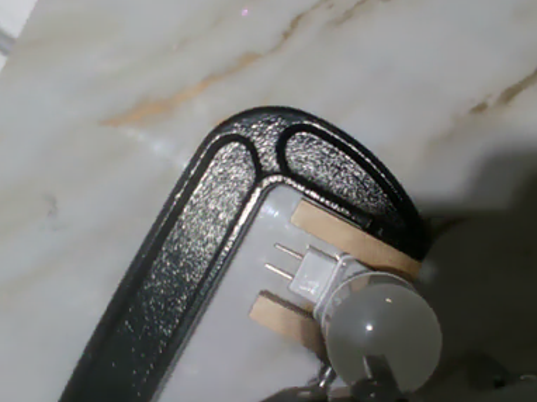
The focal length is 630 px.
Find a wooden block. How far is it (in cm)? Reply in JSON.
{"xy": [324, 224], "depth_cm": 34.6}
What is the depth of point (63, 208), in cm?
36.0
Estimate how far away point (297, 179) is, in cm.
35.2
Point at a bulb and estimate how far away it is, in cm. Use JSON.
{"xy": [380, 315], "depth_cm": 26.0}
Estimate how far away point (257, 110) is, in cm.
35.1
